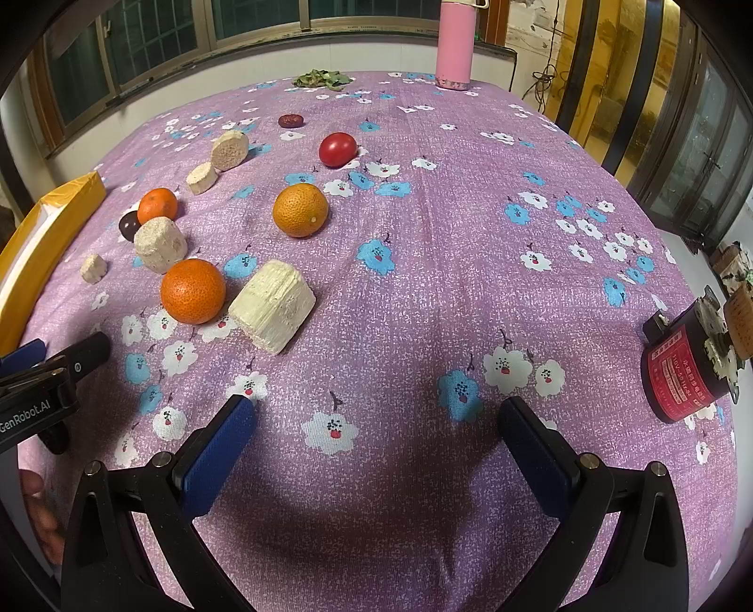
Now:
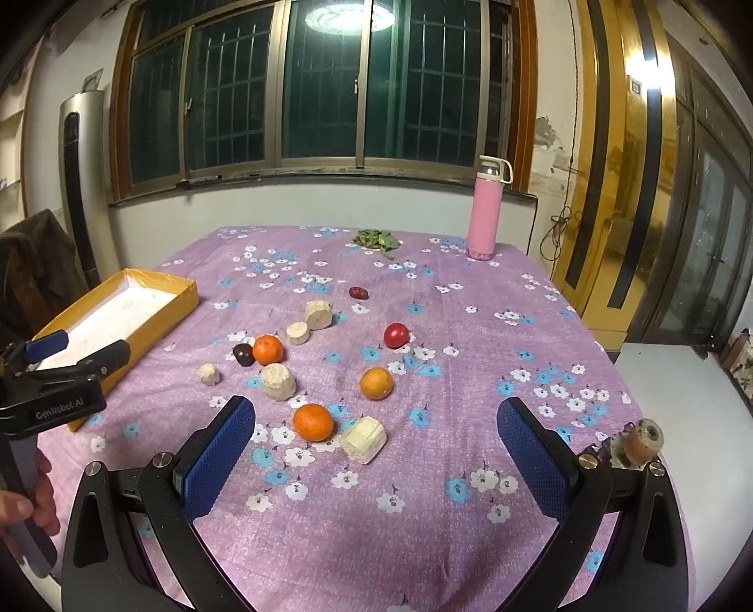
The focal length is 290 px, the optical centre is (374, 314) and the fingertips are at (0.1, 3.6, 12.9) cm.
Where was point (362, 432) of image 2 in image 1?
[259, 290]
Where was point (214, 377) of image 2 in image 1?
[96, 268]
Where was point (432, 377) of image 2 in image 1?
[397, 197]
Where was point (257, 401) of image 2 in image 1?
[139, 282]
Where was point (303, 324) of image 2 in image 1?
[207, 164]
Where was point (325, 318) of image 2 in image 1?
[238, 150]
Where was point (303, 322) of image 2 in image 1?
[207, 162]
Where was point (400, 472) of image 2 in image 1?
[345, 363]
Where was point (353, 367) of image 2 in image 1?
[271, 199]
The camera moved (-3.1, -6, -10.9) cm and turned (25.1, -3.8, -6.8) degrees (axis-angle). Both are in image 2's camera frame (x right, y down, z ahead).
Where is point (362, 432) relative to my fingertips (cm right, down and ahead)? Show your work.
Same point in image 1: (259, 290)
Lens distortion: small
Without the rotation = (259, 290) rotated by (-25.1, 3.8, 6.8) degrees = (272, 407)
Disparity in x = 272 − 362 = -90 px
Pixels from centre = 272 − 374 = -102 px
Depth = (focal length × move right − pixels from centre × move ahead) / disparity = (290 × (-3.1) − (-102) × (-10.9)) / (-90) = (-899 − 1111.8) / (-90) = -2010.8 / (-90) = 22.3 cm
Right of the camera ≈ -0.9 cm
Down from the camera ≈ 9.7 cm
From the fingertips = (right, down, depth) − fingertips = (-0.9, 9.7, 22.3) − (0.1, 3.6, 12.9) = (-1.0, 6.1, 9.4) cm
Between the fingers? no
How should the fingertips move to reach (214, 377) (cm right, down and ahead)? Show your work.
Same point in image 1: (96, 268)
Lens distortion: too large to triangulate
Estimated depth ≈ 27.2 cm
Right of the camera ≈ -17.2 cm
Down from the camera ≈ 6.8 cm
From the fingertips = (right, down, depth) − fingertips = (-17.2, 6.8, 27.2) − (0.1, 3.6, 12.9) = (-17.3, 3.2, 14.3) cm
Between the fingers? no
